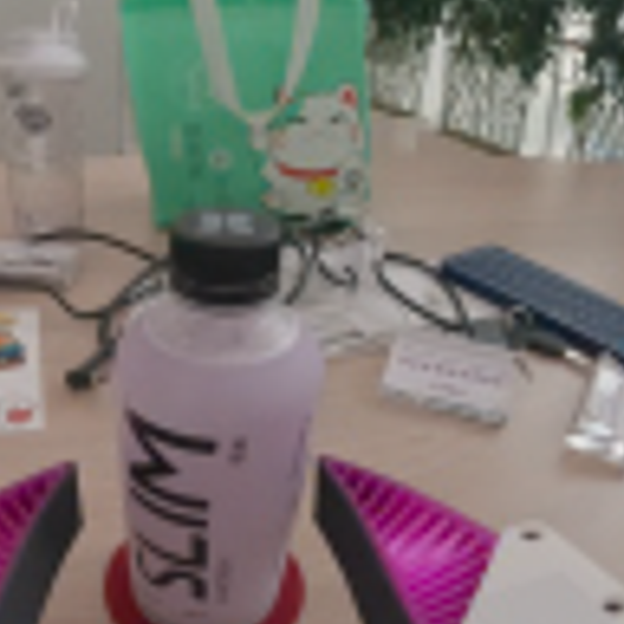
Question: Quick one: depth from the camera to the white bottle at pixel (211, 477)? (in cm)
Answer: 15.5

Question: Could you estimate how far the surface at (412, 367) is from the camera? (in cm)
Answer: 39.7

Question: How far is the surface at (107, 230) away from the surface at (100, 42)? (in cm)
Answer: 239.0

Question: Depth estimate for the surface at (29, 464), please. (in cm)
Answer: 27.7

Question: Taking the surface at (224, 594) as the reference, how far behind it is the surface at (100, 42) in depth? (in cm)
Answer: 226.5

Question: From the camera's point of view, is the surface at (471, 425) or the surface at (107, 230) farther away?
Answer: surface at (107, 230)

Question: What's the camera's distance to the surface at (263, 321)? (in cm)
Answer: 15.3

